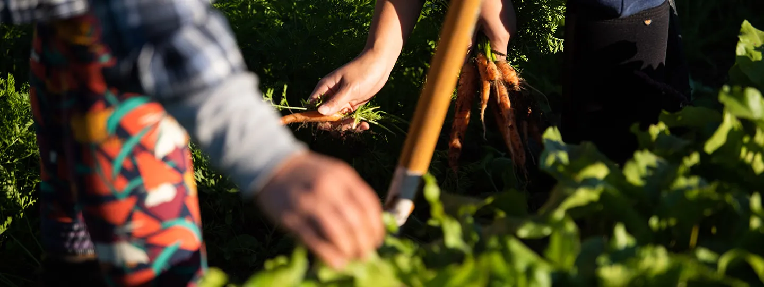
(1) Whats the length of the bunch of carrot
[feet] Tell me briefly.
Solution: Approximately 0.7 feet.
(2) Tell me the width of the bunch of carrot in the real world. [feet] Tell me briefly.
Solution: Just about 0.4 feet.
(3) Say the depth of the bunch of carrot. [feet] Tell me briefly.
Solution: Its depth is about 5.1 feet.
